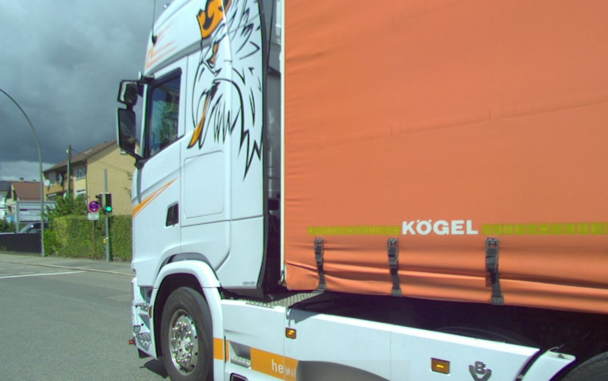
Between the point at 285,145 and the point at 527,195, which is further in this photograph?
the point at 285,145

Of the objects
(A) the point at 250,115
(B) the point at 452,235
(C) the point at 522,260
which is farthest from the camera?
(A) the point at 250,115

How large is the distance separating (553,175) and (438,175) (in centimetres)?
81

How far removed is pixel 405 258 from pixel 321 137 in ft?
7.47

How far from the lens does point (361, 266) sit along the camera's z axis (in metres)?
3.88

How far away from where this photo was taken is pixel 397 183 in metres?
5.01

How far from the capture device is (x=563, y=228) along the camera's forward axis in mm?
2132

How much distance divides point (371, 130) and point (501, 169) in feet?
8.14

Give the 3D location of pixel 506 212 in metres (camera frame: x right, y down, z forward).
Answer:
(0.93, 0.10, 2.33)

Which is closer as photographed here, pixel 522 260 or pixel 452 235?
pixel 522 260

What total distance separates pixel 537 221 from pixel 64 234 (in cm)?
2909

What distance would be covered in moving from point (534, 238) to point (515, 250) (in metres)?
0.10

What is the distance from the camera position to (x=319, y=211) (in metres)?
3.22

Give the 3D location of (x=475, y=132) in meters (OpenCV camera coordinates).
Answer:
(0.83, -0.27, 2.47)

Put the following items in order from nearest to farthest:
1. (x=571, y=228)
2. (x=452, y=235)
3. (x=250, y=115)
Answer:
(x=571, y=228) < (x=452, y=235) < (x=250, y=115)

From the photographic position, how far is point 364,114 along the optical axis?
4.58 meters

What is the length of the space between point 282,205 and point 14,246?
122 feet

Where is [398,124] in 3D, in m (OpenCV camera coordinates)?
(0.91, -0.61, 4.93)

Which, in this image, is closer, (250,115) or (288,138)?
(288,138)

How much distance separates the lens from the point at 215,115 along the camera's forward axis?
4345 millimetres

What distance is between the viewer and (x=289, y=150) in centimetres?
356

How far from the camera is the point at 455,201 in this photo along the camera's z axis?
2.93m

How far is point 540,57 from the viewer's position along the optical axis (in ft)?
7.55
